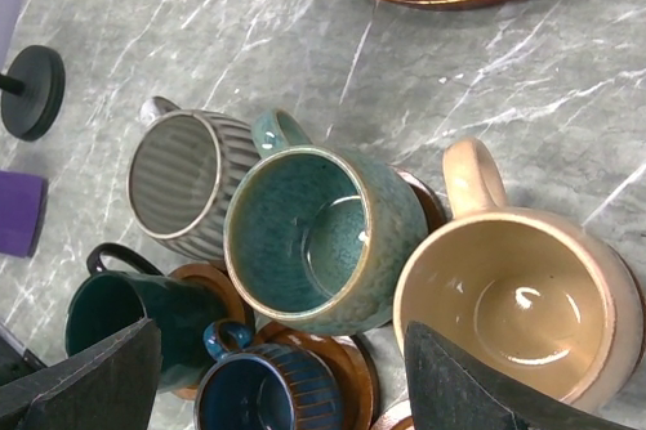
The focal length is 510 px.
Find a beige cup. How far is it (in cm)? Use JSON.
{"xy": [538, 298], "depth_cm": 27.3}
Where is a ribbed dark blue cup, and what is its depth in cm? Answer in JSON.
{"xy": [268, 403], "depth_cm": 35.7}
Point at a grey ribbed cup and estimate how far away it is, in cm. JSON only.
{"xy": [194, 156], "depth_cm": 37.2}
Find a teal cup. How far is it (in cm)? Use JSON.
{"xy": [325, 225], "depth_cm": 33.8}
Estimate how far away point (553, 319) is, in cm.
26.7
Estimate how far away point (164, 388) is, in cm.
35.1
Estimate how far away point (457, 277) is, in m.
0.251
